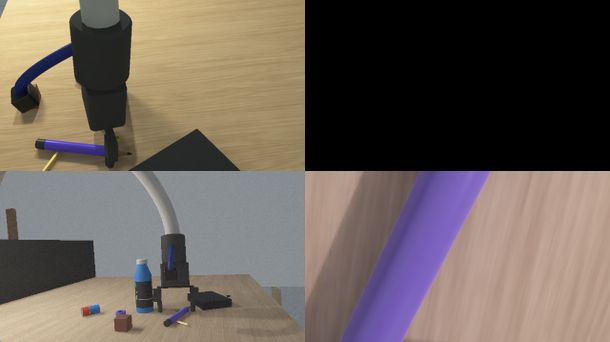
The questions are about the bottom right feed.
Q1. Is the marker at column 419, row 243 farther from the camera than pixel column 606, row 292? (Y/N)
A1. N.

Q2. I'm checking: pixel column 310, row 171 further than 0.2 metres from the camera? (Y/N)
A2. N.

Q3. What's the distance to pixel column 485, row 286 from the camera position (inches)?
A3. About 4.6 inches.

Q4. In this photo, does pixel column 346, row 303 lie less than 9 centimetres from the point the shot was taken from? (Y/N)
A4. N.

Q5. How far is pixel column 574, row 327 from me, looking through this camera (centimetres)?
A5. Approximately 12.1 centimetres.

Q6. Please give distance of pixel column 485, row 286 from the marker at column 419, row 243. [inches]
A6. Roughly 1.1 inches in a straight line.

